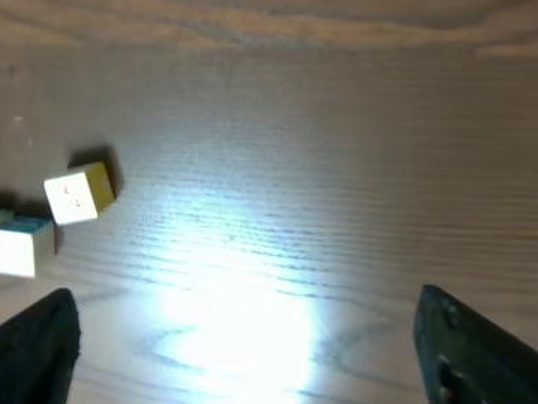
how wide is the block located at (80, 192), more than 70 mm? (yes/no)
No
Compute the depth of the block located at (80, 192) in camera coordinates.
Roughly 285 mm
